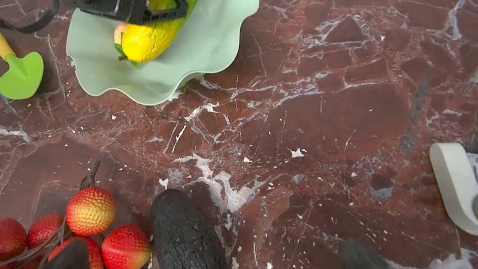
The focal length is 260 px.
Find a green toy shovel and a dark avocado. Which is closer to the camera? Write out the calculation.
Green toy shovel: pixel (18, 85), depth ≈ 37.7 cm
Dark avocado: pixel (188, 246), depth ≈ 19.3 cm
Comparison: 19.3 < 37.7
Answer: dark avocado
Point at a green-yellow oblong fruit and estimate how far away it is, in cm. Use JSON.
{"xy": [147, 40], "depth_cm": 28.8}
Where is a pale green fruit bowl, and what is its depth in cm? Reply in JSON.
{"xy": [203, 50], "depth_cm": 33.3}
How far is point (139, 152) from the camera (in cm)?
29.2
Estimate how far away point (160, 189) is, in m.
0.268
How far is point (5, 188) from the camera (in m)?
0.305
